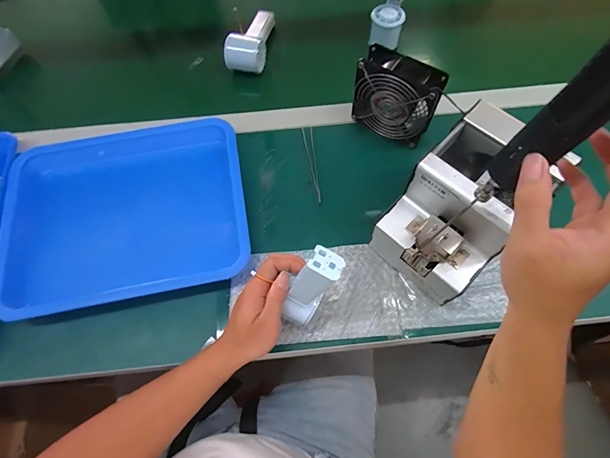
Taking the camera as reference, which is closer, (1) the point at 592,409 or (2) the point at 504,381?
(2) the point at 504,381

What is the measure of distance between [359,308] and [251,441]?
7.99 inches

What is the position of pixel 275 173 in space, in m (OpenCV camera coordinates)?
(-0.045, -0.087, 0.539)

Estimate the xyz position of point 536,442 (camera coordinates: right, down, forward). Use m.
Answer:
(0.179, 0.165, 0.260)

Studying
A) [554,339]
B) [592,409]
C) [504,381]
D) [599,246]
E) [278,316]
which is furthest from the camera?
[592,409]

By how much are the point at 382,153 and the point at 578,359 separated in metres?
0.981

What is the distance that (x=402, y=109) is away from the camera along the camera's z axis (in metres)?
0.494

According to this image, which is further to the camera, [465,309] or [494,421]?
[465,309]

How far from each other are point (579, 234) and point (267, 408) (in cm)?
50.3

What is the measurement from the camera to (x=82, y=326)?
455 millimetres

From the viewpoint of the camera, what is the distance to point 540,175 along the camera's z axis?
0.217m

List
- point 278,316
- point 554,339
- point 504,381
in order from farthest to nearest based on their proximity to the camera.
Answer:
point 278,316 > point 504,381 > point 554,339

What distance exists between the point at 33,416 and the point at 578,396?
147.0 cm

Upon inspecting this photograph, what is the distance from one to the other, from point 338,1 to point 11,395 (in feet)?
3.752

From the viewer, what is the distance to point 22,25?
889mm

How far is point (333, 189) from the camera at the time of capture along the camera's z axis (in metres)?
0.518

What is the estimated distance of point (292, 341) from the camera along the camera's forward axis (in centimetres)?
43.3

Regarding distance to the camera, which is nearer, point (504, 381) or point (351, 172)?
point (504, 381)

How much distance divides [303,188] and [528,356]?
0.353m

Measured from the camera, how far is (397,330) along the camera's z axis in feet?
1.436

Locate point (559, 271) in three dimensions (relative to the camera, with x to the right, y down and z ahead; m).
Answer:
(0.162, 0.027, 0.215)

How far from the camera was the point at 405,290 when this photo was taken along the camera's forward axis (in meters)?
0.457

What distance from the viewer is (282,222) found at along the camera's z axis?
0.508 meters
